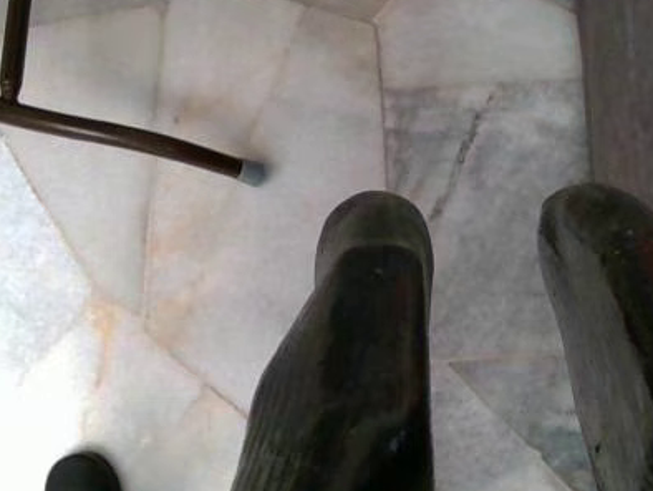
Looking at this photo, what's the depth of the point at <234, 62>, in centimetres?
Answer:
Estimated at 73.3 centimetres.
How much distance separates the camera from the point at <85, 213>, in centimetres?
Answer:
72.1 centimetres or so.
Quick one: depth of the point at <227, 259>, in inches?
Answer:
Close to 27.3 inches.
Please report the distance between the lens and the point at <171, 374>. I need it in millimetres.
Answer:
Roughly 679 millimetres from the viewpoint.
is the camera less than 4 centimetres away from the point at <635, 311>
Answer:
no
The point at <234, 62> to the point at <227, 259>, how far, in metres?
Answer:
Best guess: 0.215 metres.
